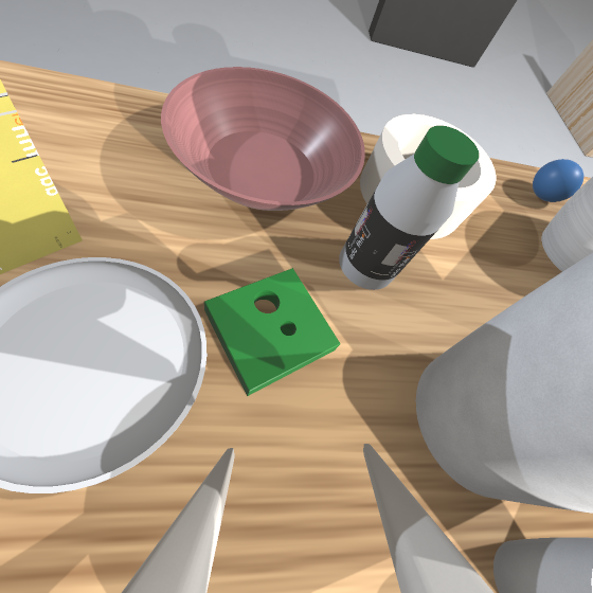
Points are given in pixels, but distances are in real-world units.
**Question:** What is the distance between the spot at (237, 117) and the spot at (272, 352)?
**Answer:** 22.3 cm

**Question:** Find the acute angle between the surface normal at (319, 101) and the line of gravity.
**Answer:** 59 degrees

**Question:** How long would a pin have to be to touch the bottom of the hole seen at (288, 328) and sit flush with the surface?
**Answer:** 1.1 cm

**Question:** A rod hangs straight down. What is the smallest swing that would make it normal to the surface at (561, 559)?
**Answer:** 86 degrees

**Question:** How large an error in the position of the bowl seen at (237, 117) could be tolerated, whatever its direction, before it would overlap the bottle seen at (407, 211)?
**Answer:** 2.2 cm

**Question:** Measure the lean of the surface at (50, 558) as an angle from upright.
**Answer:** 90 degrees

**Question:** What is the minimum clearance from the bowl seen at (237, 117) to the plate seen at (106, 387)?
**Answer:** 6.6 cm

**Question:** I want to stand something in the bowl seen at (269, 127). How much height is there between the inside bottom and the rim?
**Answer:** 3.8 cm

